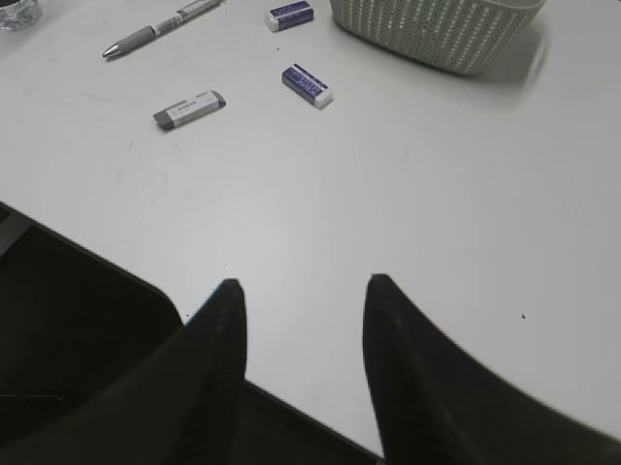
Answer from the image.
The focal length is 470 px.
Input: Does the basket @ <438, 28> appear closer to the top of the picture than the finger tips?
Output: yes
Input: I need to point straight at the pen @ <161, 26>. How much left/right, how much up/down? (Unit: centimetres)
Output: left 13.6 cm and up 4.7 cm
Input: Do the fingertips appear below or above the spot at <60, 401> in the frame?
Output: above
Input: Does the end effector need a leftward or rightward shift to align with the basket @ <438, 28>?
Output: right
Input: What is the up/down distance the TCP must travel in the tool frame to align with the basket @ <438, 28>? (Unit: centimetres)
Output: up 4.7 cm
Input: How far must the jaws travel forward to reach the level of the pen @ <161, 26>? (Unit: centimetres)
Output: 41.3 cm
